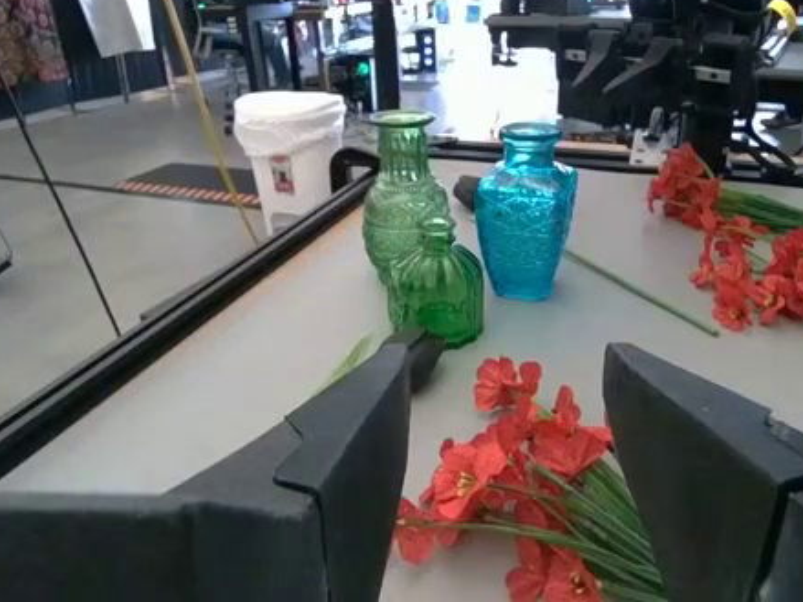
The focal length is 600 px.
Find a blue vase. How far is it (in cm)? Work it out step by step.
Position in the image: (527, 189)
Endpoints: (508, 298), (538, 123)
Size in the image = √((538 - 508)² + (298 - 123)²) = 178 px
Actual size ≈ 13.4 cm
Depth = focal length · actual size / size in the image = 600 · 13.4 / 178 = 45.2 cm
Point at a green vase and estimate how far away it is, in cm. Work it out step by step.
Position in the image: (438, 279)
Endpoints: (392, 282), (481, 282)
Size in the image = 481 - 392 = 89 px
Actual size ≈ 6.1 cm
Depth = focal length · actual size / size in the image = 600 · 6.1 / 89 = 41.1 cm
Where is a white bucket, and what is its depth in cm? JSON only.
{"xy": [288, 123], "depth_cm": 206.1}
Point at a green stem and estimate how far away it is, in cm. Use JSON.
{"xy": [580, 260], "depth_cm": 52.0}
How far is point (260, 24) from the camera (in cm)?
350.4
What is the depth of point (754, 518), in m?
0.062
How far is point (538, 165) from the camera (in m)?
0.426
